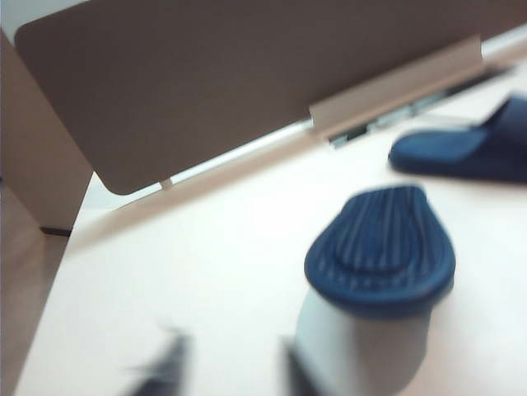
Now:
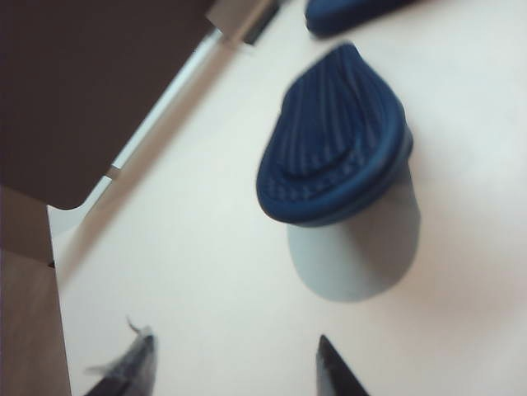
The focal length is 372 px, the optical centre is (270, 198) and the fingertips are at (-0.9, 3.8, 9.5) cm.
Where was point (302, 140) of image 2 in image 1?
[360, 241]
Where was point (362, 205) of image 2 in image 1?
[394, 316]
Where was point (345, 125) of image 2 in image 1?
[404, 248]
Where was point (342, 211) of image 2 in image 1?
[376, 312]
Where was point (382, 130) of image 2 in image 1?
[435, 267]
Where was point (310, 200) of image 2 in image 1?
[355, 290]
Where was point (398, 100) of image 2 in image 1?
[454, 251]
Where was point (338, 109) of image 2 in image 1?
[401, 232]
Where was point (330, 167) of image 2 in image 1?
[381, 273]
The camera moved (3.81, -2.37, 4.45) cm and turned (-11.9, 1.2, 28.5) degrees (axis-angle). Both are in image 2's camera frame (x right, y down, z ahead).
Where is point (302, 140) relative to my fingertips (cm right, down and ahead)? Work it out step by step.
In image 1: (360, 241)
Lens distortion: small
Corrected for the turn = (360, 241) rotated by (11.9, -1.2, -28.5) degrees = (344, 120)
Parallax in x = 344 - 302 = 42 px
Pixels from centre = 344 - 270 = 74 px
Depth = (focal length * move right - pixels from centre * move ahead) / parallax = (372 * 3.81 - 74 * 4.45) / 42 = (1417.32 - 329.3) / 42 = 1088.02 / 42 = 25.9 cm
Right of the camera = (x - centre x) * depth / focal length = (302 - 270) * 25.9 / 372 = 2.2 cm
Down from the camera = (y - centre y) * depth / focal length = (140 - 198) * 25.9 / 372 = -4.0 cm
Offset = (right, down, depth) - fingertips = (2.2, -4.0, 25.9) - (-0.9, 3.8, 9.5) = (3.1, -7.8, 16.4) cm
Between the fingers? no
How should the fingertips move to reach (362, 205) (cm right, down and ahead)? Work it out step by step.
In image 1: (394, 316)
Lens distortion: small
Corrected for the turn = (394, 316) rotated by (11.9, -1.2, -28.5) degrees = (404, 170)
Parallax in x = 404 - 362 = 42 px
Pixels from centre = 404 - 270 = 134 px
Depth = (focal length * move right - pixels from centre * move ahead) / parallax = (372 * 3.81 - 134 * 4.45) / 42 = (1417.32 - 596.3) / 42 = 821.02 / 42 = 19.5 cm
Right of the camera = (x - centre x) * depth / focal length = (362 - 270) * 19.5 / 372 = 4.8 cm
Down from the camera = (y - centre y) * depth / focal length = (205 - 198) * 19.5 / 372 = 0.4 cm
Offset = (right, down, depth) - fingertips = (4.8, 0.4, 19.5) - (-0.9, 3.8, 9.5) = (5.7, -3.4, 10.0) cm
Between the fingers? no
